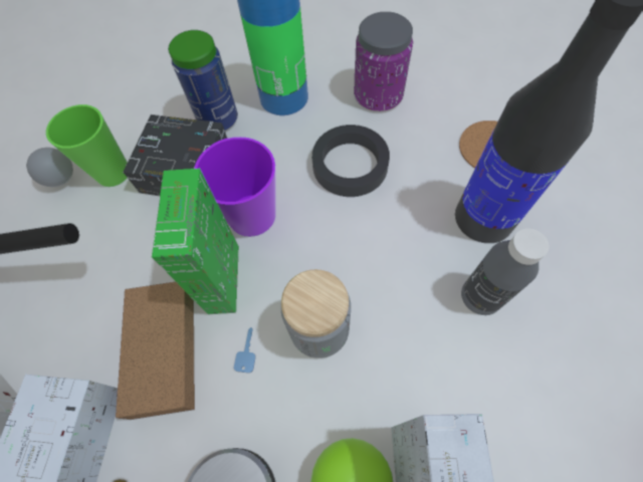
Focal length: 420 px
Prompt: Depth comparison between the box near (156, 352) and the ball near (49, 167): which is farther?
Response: The ball, it's more distant.

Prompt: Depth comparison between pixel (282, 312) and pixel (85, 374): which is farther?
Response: Pixel (85, 374), it's more distant.

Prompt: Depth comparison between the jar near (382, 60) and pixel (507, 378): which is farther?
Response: The jar near (382, 60), it's more distant.

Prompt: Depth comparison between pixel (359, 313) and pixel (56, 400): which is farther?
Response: Pixel (359, 313), it's more distant.

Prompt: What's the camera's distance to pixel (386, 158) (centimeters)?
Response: Looks like 56 cm.

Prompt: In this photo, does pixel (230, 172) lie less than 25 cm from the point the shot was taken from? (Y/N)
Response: N

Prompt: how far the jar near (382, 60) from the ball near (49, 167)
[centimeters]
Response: The distance is about 46 cm.

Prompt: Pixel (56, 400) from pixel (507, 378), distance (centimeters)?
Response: Looks like 46 cm.

